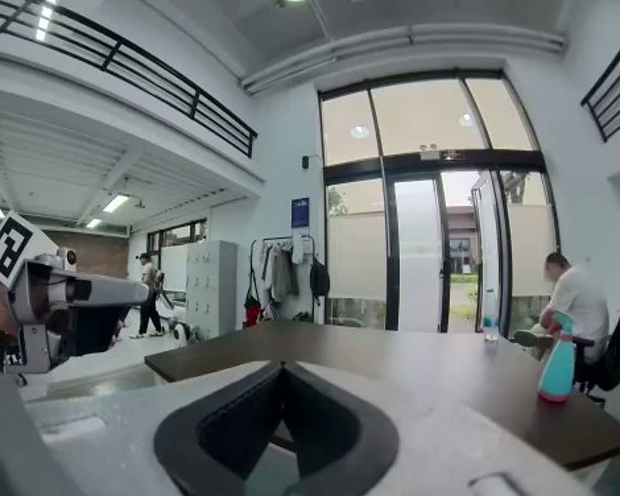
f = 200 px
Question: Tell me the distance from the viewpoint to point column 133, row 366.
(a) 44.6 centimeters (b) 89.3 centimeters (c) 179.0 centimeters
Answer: (c)

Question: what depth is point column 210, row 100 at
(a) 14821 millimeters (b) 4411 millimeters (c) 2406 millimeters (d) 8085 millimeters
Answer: (c)

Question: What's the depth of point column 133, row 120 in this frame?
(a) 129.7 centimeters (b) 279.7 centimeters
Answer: (a)

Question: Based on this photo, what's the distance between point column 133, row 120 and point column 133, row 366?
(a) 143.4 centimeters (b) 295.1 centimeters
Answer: (b)

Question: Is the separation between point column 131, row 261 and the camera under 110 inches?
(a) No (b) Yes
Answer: (a)

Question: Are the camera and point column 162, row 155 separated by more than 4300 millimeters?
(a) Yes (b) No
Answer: (b)

